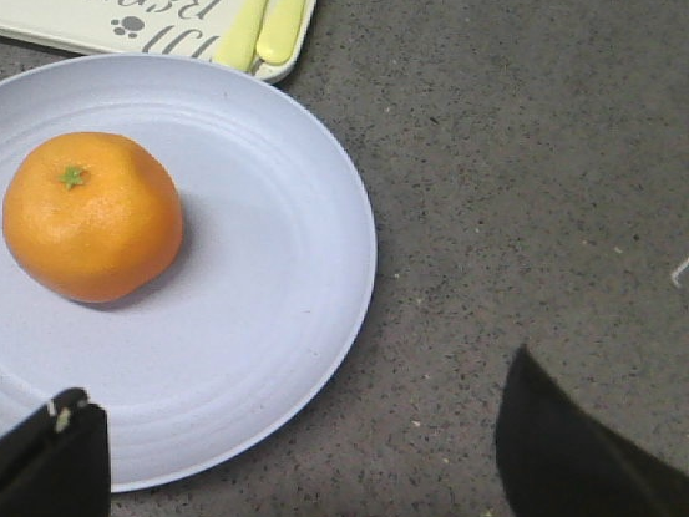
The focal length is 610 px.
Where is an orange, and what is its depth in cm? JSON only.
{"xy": [92, 212], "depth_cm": 24.4}
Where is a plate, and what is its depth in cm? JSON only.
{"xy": [197, 364], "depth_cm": 27.6}
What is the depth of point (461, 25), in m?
0.411
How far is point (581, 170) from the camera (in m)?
0.351
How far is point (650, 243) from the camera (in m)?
0.328
